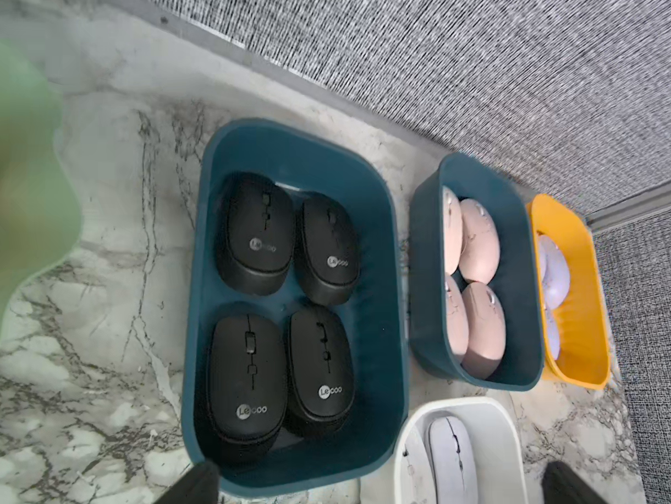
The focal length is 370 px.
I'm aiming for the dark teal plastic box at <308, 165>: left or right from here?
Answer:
I'd say left.
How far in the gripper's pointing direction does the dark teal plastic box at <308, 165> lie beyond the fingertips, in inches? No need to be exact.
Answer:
Around 11 in forward.
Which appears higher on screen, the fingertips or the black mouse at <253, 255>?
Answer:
The black mouse at <253, 255> is higher in the image.
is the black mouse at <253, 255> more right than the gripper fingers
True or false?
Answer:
false
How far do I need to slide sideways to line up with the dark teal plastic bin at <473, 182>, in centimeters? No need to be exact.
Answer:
I'd say 13 cm to the right.
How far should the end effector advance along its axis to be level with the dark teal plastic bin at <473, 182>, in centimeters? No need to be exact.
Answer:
About 39 cm, forward only.
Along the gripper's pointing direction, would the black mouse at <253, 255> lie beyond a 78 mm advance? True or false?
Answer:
true
